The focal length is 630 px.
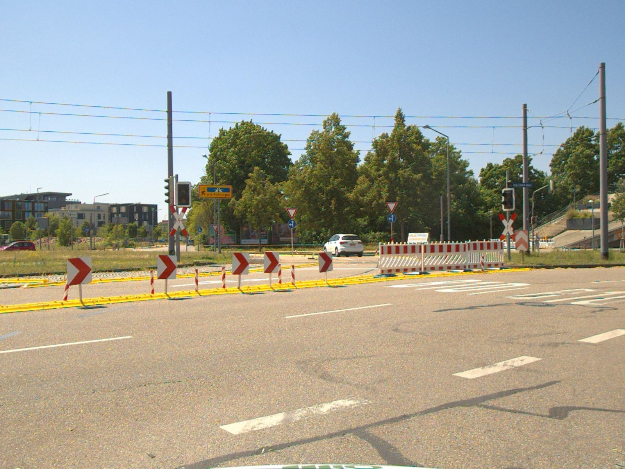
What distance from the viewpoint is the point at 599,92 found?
29169 mm

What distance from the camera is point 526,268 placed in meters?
23.6

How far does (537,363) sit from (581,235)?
217 ft

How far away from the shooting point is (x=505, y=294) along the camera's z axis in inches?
589

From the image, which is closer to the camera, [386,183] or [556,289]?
[556,289]

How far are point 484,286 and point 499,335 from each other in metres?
8.35

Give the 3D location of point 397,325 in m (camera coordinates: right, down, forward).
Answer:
(1.35, 1.37, 10.03)

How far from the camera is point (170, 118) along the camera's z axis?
34109mm

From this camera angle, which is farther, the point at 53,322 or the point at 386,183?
the point at 386,183

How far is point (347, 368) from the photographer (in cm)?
706

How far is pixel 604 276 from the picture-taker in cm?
2055

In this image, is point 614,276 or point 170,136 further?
point 170,136

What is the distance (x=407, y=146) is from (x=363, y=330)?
47377 mm

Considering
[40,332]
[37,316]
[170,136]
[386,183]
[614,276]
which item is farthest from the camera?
[386,183]

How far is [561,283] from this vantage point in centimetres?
1808

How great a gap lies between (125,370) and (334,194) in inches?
2167

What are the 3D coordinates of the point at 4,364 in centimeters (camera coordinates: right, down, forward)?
(-349, 139, 707)

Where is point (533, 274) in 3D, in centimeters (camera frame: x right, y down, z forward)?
(740, 128, 2125)

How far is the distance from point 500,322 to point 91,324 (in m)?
6.58

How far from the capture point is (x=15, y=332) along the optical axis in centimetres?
908

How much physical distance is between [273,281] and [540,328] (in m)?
9.70

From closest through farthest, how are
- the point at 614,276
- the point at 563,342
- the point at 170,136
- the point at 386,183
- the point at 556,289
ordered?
the point at 563,342, the point at 556,289, the point at 614,276, the point at 170,136, the point at 386,183

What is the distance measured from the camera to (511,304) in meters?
12.9
